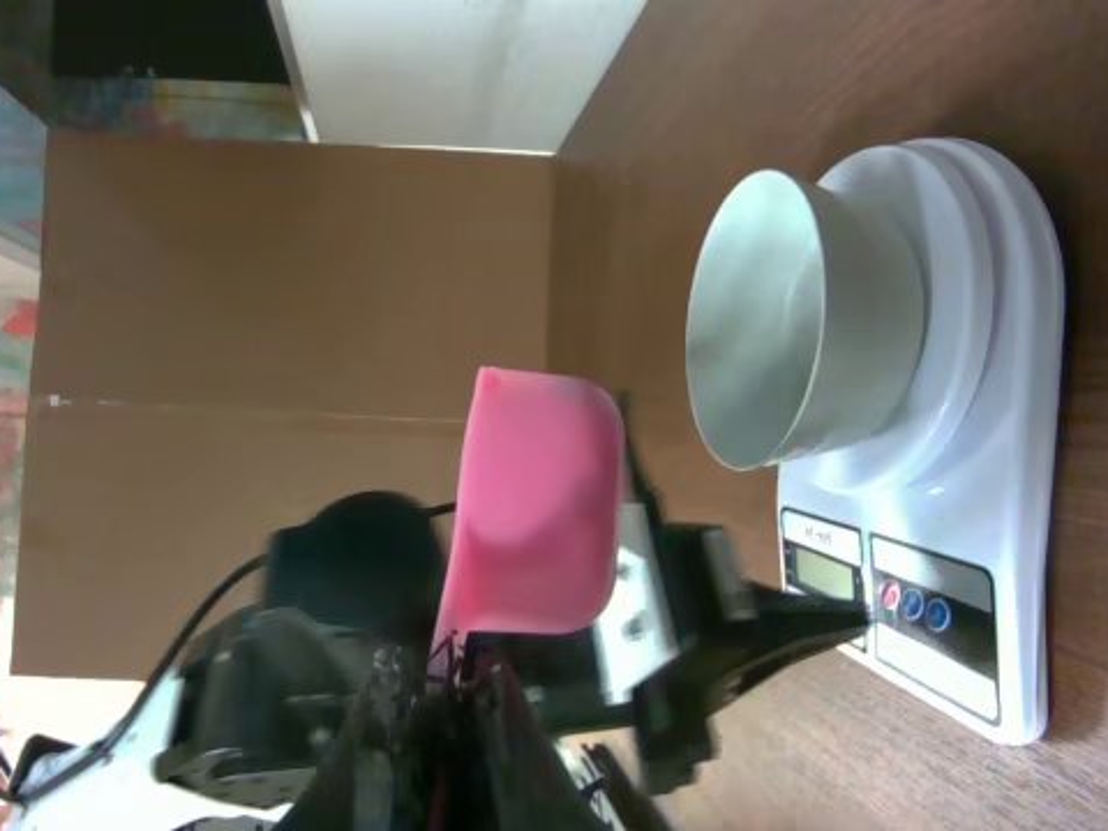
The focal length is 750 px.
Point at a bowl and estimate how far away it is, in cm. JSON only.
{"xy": [769, 342], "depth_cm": 35.4}
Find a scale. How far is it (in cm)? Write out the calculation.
Location: (912, 511)
Endpoints: (909, 689), (931, 140)
Apparent span = sqrt((931 - 909)^2 + (689 - 140)^2) = 549 px
Physical span: about 21.5 cm
Distance = focal length * physical span / apparent span = 750 * 21.5 / 549 = 29.4 cm
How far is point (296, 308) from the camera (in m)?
1.12
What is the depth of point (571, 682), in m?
0.29
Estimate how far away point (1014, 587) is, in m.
0.24
